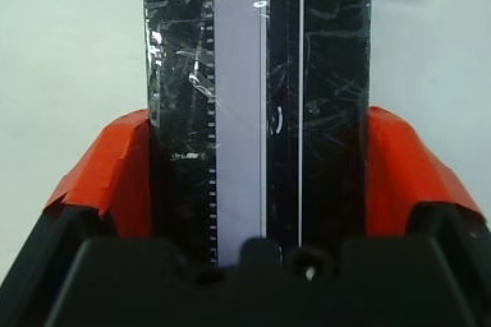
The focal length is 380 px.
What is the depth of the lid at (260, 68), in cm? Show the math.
Actual span ~ 6.3 cm
Edges: (148, 70), (368, 67)
Span in pixels = sqrt((368 - 148)**2 + (70 - 67)**2) = 220 px
Distance from the camera = focal length * actual span / span in pixels = 380 * 6.3 / 220 = 10.9 cm
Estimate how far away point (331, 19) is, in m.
0.108
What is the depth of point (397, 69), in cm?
17.2
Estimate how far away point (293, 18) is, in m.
0.108
